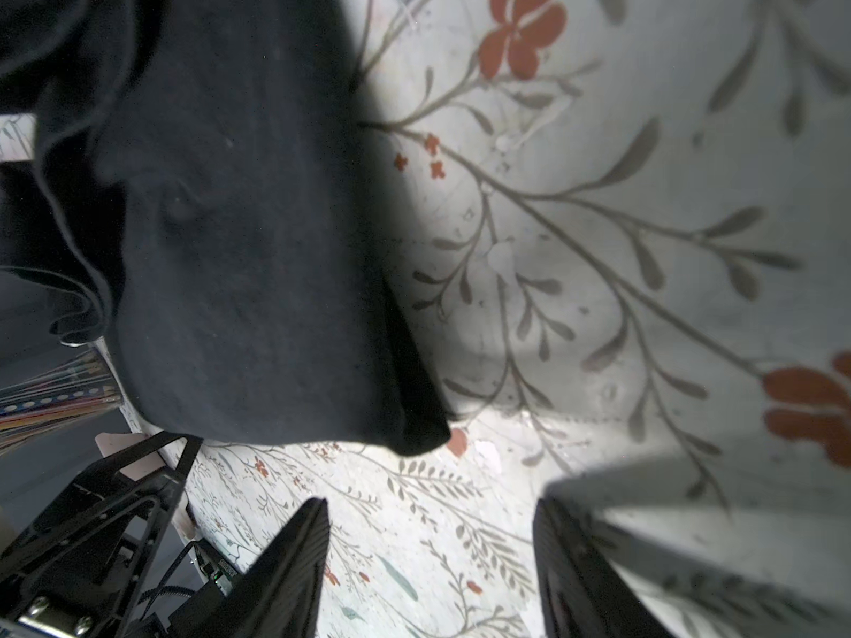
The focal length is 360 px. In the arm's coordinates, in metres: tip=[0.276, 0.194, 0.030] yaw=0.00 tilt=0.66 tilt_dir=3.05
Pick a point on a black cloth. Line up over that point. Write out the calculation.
Black cloth: at (135, 97)
Where the gripper would land: (468, 469)
Gap right in the image: about -0.093 m
Gap up in the image: about 0.095 m
Image right, in the arm's axes = (cos(yaw), sin(yaw)) = (cos(0.00), sin(0.00)) = (1.000, 0.000)
Image up, in the arm's axes = (-sin(yaw), cos(yaw)) = (0.000, 1.000)
Move = gap right * image right + gap up * image up = -0.093 * (1.000, 0.000) + 0.095 * (0.000, 1.000) = (-0.093, 0.095) m
Goal = tip + move = (0.276, 0.194) + (-0.093, 0.095) = (0.183, 0.289) m
Length of the move = sqrt((-0.093)^2 + 0.095^2) = 0.133 m
Lined up before moving (within 0.02 m)? 0.133 >= 0.02, so no
